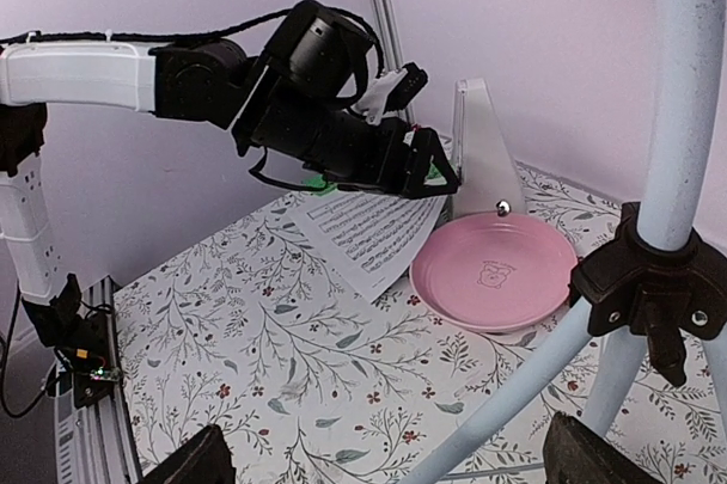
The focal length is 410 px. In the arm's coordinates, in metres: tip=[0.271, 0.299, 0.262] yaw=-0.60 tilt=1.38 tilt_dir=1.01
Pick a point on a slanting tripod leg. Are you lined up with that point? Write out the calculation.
Slanting tripod leg: at (619, 361)
Where the gripper would land if lowered straight down: below the image
Gap right in the image ≈ 0.089 m
Gap up in the image ≈ 0.043 m
Image right, in the arm's axes = (cos(yaw), sin(yaw)) = (cos(-0.60), sin(-0.60)) = (0.825, -0.565)
Image up, in the arm's axes = (-sin(yaw), cos(yaw)) = (0.565, 0.825)
Move = gap right · image right + gap up · image up = 0.089 · (0.825, -0.565) + 0.043 · (0.565, 0.825) = (0.098, -0.015) m
Target = tip + move = (0.271, 0.299) + (0.098, -0.015) = (0.369, 0.284) m
Distance to move = √(0.098² + (-0.015)²) = 0.099 m
Lined up (within 0.02 m)? 0.099 ≥ 0.02, so no
